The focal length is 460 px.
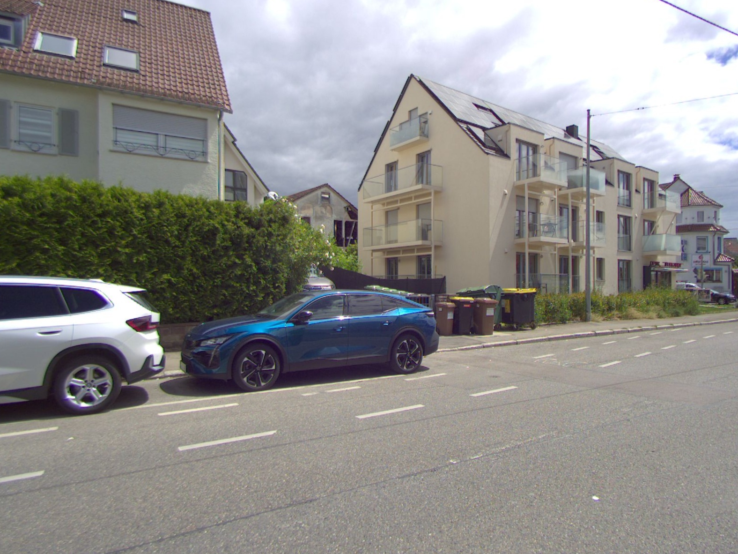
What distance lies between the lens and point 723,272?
50271mm

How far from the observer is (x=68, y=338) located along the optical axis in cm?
556

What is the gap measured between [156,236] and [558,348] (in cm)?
954

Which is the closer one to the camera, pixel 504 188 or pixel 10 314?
pixel 10 314

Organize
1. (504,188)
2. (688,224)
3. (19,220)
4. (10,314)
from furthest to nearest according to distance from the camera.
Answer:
(688,224)
(504,188)
(19,220)
(10,314)

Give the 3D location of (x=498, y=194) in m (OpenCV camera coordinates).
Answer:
(6.26, -3.86, 22.31)

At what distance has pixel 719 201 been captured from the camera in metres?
52.2

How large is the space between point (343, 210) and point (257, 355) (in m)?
35.1

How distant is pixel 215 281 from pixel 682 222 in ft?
187

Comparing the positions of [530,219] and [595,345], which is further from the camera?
[530,219]

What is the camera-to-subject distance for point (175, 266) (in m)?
9.96

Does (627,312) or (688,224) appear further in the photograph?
(688,224)

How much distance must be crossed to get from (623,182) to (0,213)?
3297 cm

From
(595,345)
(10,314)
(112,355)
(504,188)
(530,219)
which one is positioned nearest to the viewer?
(10,314)

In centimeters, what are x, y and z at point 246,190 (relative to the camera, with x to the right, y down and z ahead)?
(-948, -643, 3598)

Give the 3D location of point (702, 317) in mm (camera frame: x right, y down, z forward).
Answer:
(15020, 1745, 20553)

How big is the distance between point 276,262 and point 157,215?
109 inches

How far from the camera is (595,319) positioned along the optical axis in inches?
690

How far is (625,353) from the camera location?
10197 mm

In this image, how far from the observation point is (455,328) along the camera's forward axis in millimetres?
13697

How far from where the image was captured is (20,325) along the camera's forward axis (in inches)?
211

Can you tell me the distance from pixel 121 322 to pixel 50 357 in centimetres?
84

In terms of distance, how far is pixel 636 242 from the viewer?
3098 cm
